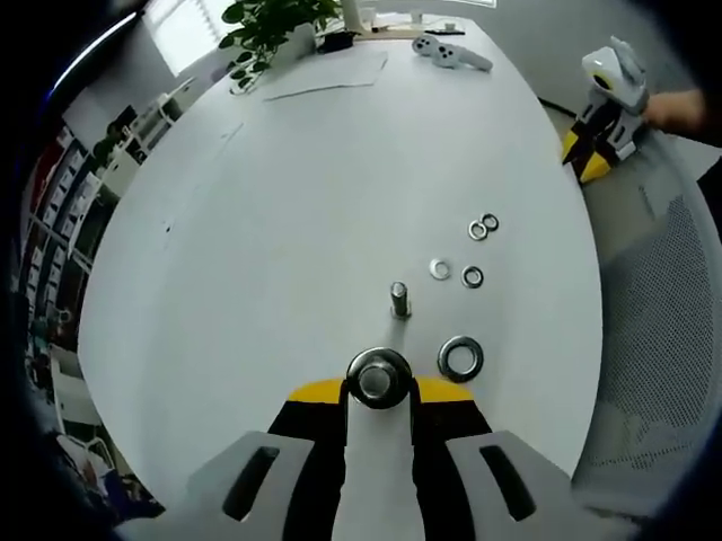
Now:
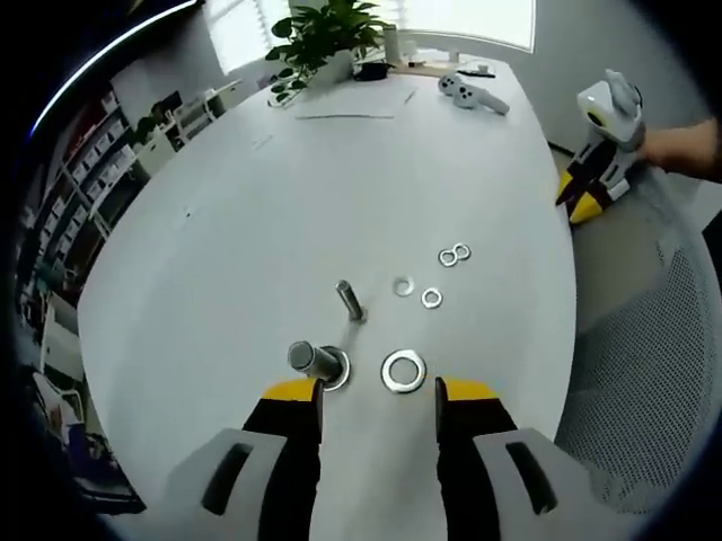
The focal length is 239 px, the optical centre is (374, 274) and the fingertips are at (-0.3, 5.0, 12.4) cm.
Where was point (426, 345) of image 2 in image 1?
[478, 328]
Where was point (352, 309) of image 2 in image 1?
[399, 307]
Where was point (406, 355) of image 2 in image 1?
[461, 342]
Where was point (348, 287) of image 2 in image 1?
[404, 290]
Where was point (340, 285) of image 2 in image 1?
[394, 289]
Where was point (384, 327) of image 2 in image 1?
[430, 316]
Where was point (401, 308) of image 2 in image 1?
[442, 292]
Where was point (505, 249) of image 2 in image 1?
[529, 215]
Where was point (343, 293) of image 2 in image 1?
[397, 297]
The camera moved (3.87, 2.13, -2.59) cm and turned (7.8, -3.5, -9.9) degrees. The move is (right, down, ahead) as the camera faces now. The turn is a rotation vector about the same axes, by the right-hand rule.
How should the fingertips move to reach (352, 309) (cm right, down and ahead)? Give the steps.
Match in image 1: (399, 307)
Lens distortion: small
Without the rotation = (399, 307) rotated by (-7.8, 3.5, 9.9) degrees = (406, 347)
Parallax in x = 406 − 352 = 54 px
Pixels from centre = 406 − 374 = 32 px
Depth = (focal length × move right − pixels from centre × move ahead) ÷ parallax = (239 × 3.87 − 32 × (-2.59)) ÷ 54 = (924.93 − (-82.88)) ÷ 54 = 1007.81 ÷ 54 = 18.7 cm
Right of the camera = (x − centre x) × depth ÷ focal length = (352 − 374) × 18.7 ÷ 239 = -1.7 cm
Down from the camera = (y − centre y) × depth ÷ focal length = (309 − 274) × 18.7 ÷ 239 = 2.7 cm
Offset = (right, down, depth) − fingertips = (-1.7, 2.7, 18.7) − (-0.3, 5.0, 12.4) = (-1.4, -2.3, 6.3) cm
Between the fingers? no
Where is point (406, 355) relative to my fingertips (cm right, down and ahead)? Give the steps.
Match in image 1: (461, 342)
Lens distortion: small
Without the rotation = (461, 342) rotated by (-7.8, 3.5, 9.9) degrees = (466, 398)
Parallax in x = 466 − 406 = 60 px
Pixels from centre = 466 − 374 = 92 px
Depth = (focal length × move right − pixels from centre × move ahead) ÷ parallax = (239 × 3.87 − 92 × (-2.59)) ÷ 60 = (924.93 − (-238.28)) ÷ 60 = 1163.21 ÷ 60 = 19.4 cm
Right of the camera ≈ 2.7 cm
Down from the camera ≈ 6.9 cm
Offset = (right, down, depth) − fingertips = (2.7, 6.9, 19.4) − (-0.3, 5.0, 12.4) = (3.0, 1.9, 7.0) cm
Between the fingers? no
